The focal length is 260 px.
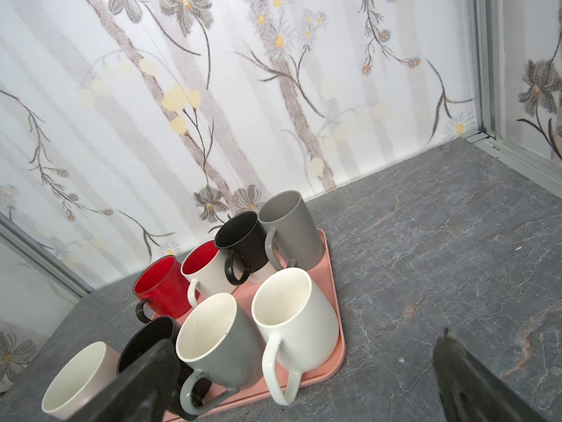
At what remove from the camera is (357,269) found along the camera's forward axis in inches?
15.92

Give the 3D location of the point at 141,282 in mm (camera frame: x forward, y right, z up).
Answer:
(535, -269, -130)

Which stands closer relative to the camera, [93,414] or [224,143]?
[93,414]

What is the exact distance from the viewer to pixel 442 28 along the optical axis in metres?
0.491

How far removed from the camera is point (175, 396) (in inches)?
12.11

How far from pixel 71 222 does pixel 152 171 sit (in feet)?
0.944

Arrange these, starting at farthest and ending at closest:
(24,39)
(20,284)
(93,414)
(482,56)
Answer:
(20,284), (24,39), (482,56), (93,414)

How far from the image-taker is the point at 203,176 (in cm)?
67.9

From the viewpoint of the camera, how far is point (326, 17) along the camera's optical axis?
500 mm

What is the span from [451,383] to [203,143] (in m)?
0.641

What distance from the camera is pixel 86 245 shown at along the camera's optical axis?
79.8 centimetres

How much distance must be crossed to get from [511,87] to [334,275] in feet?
1.597

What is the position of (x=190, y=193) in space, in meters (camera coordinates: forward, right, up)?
(0.705, -0.233, 0.044)

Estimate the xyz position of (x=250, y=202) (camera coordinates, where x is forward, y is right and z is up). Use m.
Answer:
(0.707, -0.078, 0.021)

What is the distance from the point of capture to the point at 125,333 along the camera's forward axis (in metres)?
0.583

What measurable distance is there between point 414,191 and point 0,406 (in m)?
0.939

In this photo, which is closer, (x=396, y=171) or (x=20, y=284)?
(x=396, y=171)

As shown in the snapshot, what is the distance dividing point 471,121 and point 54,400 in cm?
87.4

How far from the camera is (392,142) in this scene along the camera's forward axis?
0.606 metres

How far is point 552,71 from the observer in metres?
0.368

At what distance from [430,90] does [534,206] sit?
1.064 ft

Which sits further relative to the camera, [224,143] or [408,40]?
[224,143]

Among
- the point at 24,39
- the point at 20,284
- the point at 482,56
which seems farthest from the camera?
the point at 20,284
